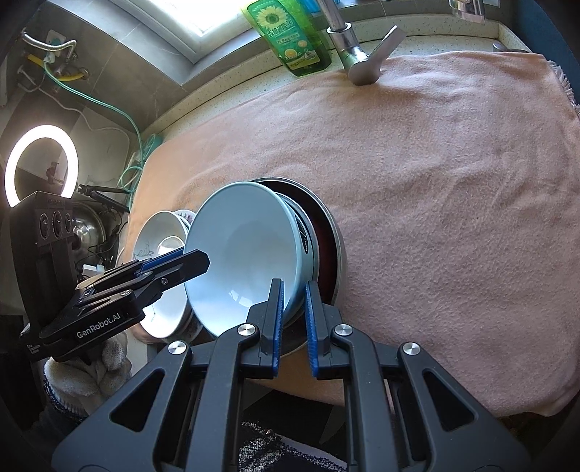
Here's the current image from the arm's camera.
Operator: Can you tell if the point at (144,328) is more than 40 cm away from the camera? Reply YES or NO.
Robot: NO.
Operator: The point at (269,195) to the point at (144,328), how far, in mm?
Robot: 286
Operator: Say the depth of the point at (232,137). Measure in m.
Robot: 0.335
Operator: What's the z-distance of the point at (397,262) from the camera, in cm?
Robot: 18.0
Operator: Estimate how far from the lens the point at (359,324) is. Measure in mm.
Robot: 182
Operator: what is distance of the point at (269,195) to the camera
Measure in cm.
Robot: 14.3
